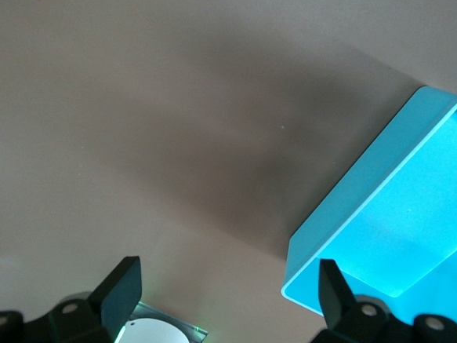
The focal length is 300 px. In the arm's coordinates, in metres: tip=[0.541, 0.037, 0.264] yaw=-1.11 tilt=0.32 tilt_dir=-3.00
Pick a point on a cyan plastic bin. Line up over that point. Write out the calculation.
Cyan plastic bin: at (408, 224)
Going straight down, the gripper lands at: (263, 118)
Gap right in the image ≈ 0.220 m
Gap up in the image ≈ -0.159 m
Image right, in the arm's axes = (cos(yaw), sin(yaw)) = (cos(-1.11), sin(-1.11)) = (0.445, -0.896)
Image up, in the arm's axes = (-sin(yaw), cos(yaw)) = (0.896, 0.445)
Move = gap right × image right + gap up × image up = 0.220 × (0.445, -0.896) + (-0.159) × (0.896, 0.445) = (-0.045, -0.268) m
Goal = tip + move = (0.541, 0.037) + (-0.045, -0.268) = (0.496, -0.231) m
Distance to move = √((-0.045)² + (-0.268)²) = 0.272 m
Lined up before moving (within 0.02 m)? 0.272 ≥ 0.02, so no
